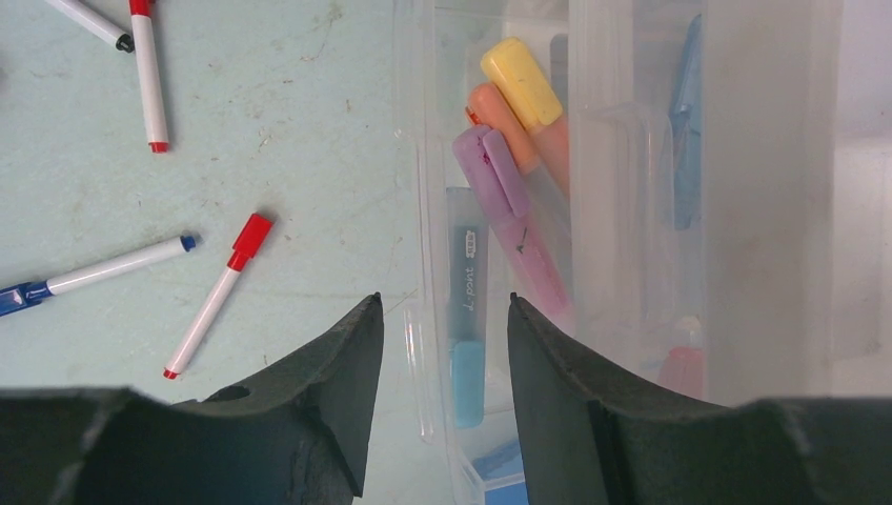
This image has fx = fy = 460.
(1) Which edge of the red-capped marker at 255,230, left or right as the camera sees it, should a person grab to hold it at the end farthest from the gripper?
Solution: Left.
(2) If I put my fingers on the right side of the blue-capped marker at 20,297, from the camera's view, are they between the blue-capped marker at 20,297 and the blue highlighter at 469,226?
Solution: Yes.
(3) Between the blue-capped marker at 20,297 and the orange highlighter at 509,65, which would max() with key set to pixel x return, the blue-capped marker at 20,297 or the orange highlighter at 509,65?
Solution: The orange highlighter.
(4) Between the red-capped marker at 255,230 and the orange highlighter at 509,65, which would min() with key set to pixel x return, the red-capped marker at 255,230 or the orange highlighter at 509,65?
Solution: The red-capped marker.
